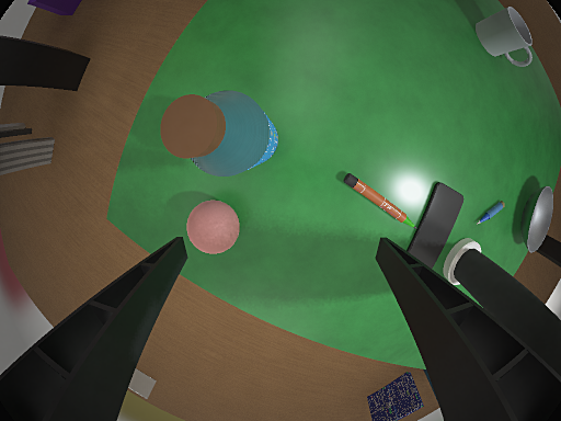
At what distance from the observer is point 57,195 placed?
3.255 ft

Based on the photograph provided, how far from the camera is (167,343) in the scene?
51.25 inches

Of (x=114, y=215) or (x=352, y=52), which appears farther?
(x=114, y=215)

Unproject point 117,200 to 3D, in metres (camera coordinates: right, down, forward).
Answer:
(-0.279, -0.018, 0.287)

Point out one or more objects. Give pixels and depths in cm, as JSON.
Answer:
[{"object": "marker", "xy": [377, 198], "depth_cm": 25.2}, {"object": "phone", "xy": [436, 224], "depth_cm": 26.2}, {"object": "bottle", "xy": [206, 129], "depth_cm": 8.4}, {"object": "ball", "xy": [213, 227], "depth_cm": 22.2}]

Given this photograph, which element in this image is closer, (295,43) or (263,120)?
(263,120)

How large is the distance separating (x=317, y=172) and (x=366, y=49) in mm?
188

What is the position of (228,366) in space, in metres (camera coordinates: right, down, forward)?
(-0.413, 1.240, 1.322)

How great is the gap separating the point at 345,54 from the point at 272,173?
0.190 meters

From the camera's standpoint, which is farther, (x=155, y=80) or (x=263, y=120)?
(x=155, y=80)

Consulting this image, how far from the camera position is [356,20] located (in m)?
0.194

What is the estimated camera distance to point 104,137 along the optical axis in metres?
0.863

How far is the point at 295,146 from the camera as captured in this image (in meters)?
0.253

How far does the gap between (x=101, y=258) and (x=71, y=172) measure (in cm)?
64.7

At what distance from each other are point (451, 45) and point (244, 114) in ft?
1.222

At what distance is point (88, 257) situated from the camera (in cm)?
111.8

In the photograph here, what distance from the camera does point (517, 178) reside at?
0.759 ft

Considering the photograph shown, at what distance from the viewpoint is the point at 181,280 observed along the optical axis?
1.082 metres
